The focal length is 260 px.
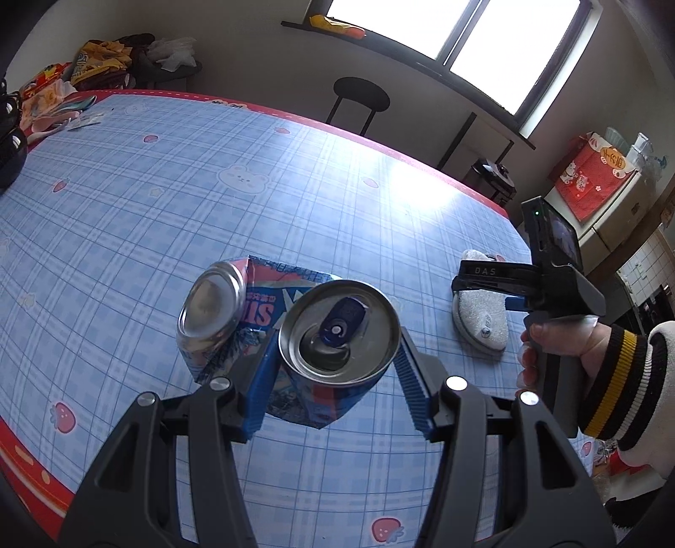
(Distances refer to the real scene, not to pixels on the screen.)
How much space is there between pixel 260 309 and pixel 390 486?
167mm

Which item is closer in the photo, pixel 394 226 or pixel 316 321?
pixel 316 321

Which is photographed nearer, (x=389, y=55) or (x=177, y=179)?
(x=177, y=179)

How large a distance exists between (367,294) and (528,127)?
182.7cm

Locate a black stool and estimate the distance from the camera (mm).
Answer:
(361, 95), 895 mm

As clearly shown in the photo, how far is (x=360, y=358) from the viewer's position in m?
0.104

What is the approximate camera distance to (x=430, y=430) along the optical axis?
6.2cm

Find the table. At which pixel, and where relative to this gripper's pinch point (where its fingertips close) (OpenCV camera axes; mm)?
(168, 202), offset (-182, -109, 100)

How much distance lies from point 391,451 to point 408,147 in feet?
4.713

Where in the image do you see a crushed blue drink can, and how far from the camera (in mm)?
[333, 337], 107 mm

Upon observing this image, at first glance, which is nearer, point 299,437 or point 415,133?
point 299,437

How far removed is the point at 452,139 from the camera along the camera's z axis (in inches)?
48.10

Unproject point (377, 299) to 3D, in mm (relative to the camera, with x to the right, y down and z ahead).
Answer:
(18, 12, 115)

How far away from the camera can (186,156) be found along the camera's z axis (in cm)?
28.2

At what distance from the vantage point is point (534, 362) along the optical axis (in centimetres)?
16.5

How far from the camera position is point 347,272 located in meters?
0.259

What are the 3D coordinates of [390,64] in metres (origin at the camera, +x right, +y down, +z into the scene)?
(0.246, -0.956, 0.904)

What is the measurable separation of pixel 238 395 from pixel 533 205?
10.79 inches

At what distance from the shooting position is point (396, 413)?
186 millimetres

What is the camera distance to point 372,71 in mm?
938
